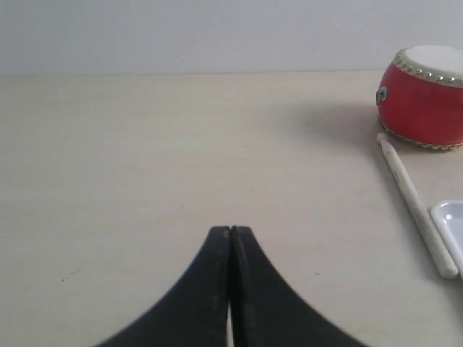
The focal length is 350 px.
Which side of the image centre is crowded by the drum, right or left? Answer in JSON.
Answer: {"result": "right"}
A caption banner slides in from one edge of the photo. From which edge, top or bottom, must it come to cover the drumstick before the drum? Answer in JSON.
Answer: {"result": "bottom"}
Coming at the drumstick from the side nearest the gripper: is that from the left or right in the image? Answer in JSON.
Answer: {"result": "left"}
